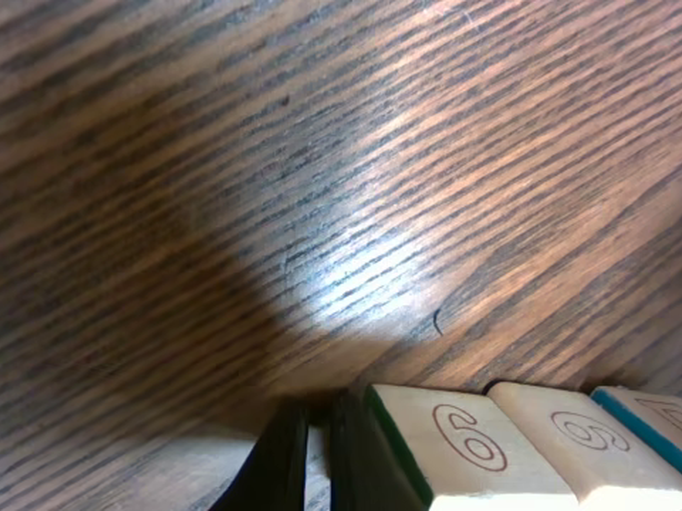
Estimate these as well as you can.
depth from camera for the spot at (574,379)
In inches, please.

4.7

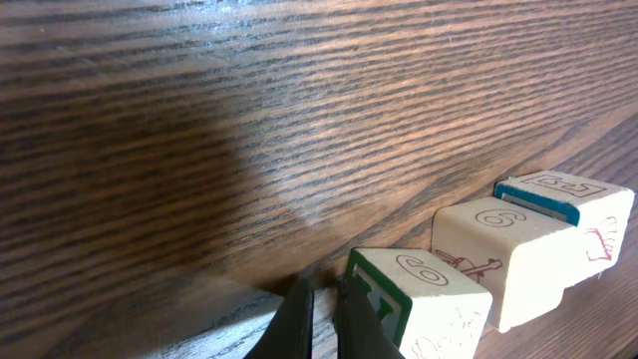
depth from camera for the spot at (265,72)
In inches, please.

3.0

